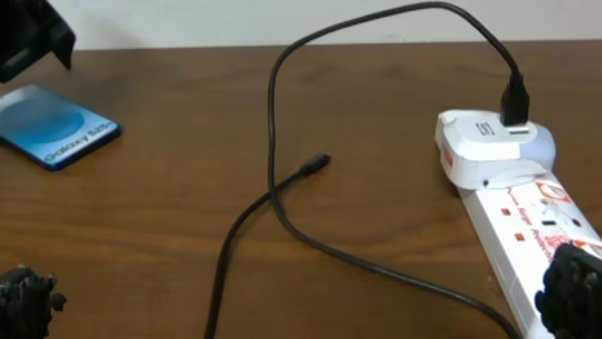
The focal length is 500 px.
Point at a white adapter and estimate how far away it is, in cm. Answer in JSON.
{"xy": [496, 154], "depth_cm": 32.6}
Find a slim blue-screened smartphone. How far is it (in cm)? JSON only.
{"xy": [56, 131], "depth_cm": 43.8}
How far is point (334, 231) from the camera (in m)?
0.34
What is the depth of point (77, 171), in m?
0.41
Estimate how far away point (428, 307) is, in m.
0.29
